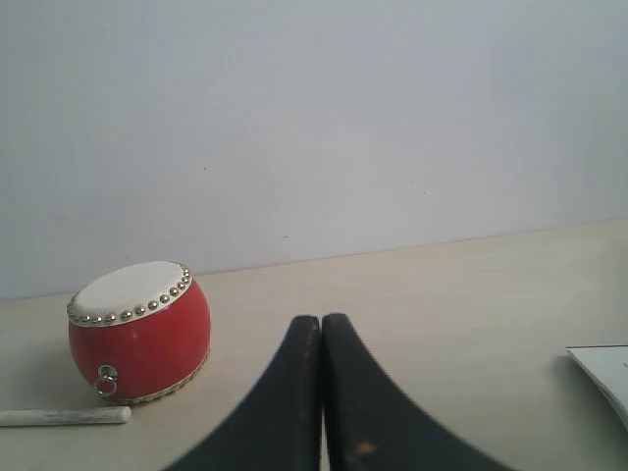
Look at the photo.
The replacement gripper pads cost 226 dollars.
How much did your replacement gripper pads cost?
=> 226 dollars
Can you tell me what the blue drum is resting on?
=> The drum is red, not blue; it's on the tabletop.
What distance is the point at (x=602, y=373) from the camera at (millimeters)?
=> around 417 mm
Less than 200 mm from the camera: is that where the drum at (x=140, y=334) is? (yes/no)
=> no
From the camera's point of view, which is nearer: the point at (x=112, y=102) or the drumstick at (x=64, y=416)?
=> the drumstick at (x=64, y=416)
camera to the point at (x=55, y=435) distance pls
In millimeters, please.
=> around 452 mm
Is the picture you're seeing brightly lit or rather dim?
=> Rather dim
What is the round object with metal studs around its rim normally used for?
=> Making music by striking it
